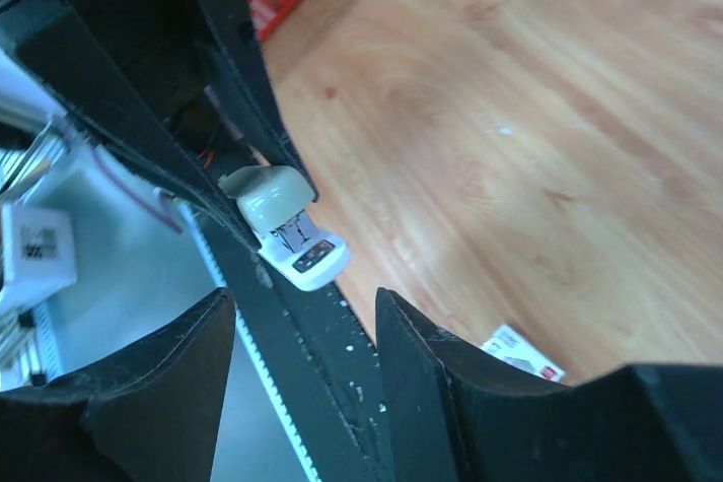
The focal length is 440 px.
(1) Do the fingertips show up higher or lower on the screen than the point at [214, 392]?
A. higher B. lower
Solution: A.
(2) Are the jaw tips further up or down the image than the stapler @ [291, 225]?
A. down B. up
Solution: A.
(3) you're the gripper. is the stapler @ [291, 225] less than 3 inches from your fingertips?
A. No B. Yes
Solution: B.
